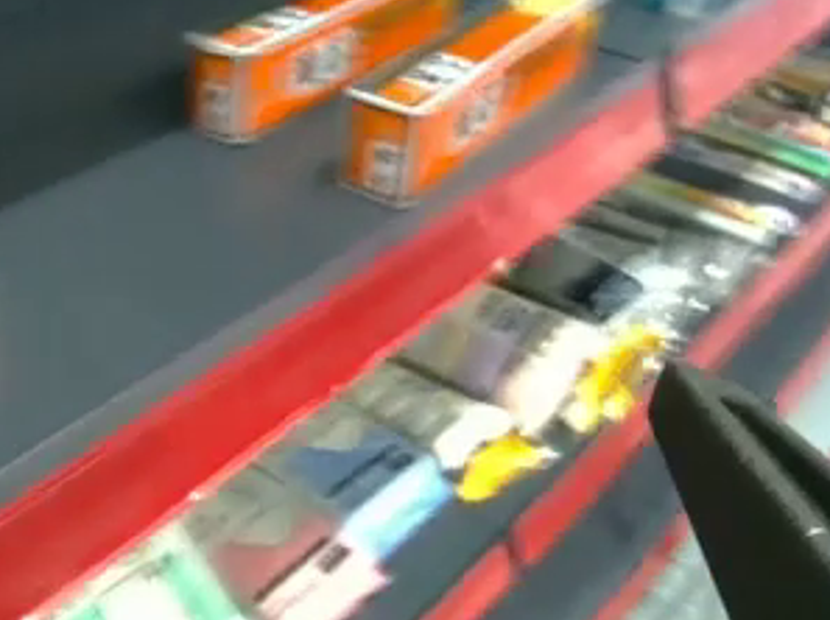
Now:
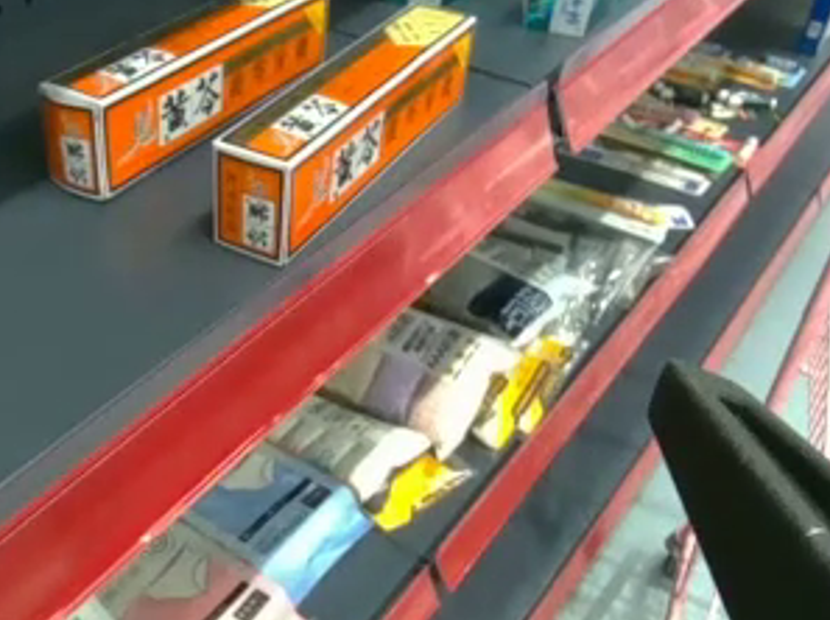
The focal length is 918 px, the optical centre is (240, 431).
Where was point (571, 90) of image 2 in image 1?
[682, 68]
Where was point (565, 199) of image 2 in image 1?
[662, 194]
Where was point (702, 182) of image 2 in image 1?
[806, 186]
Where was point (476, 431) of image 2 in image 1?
[561, 413]
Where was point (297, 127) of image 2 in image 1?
[423, 79]
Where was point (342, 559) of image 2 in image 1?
[421, 524]
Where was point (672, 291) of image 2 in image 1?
[767, 291]
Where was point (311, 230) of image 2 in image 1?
[429, 178]
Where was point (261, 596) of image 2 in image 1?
[342, 550]
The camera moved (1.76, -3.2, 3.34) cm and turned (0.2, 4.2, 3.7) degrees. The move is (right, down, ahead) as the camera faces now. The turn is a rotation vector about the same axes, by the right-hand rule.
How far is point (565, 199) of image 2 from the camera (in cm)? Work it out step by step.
Match in image 1: (662, 194)
Lens distortion: small
Without the rotation = (662, 194) rotated by (-0.2, -4.2, -3.7) degrees = (567, 181)
Parallax in y = 181 - 199 = -18 px
Pixels from centre = 181 - 431 = -250 px
Depth = (focal length * move down - pixels from centre * move ahead) / parallax = (918 * (-3.2) - (-250) * 3.34) / (-18) = (-2937.6 - (-835)) / (-18) = -2102.6 / (-18) = 116.8 cm
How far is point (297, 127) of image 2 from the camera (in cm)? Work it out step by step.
Match in image 1: (423, 79)
Lens distortion: small
Without the rotation = (423, 79) rotated by (-0.2, -4.2, -3.7) degrees = (331, 78)
Parallax in y = 78 - 127 = -49 px
Pixels from centre = 78 - 431 = -353 px
Depth = (focal length * move down - pixels from centre * move ahead) / parallax = (918 * (-3.2) - (-353) * 3.34) / (-49) = (-2937.6 - (-1179.02)) / (-49) = -1758.58 / (-49) = 35.9 cm
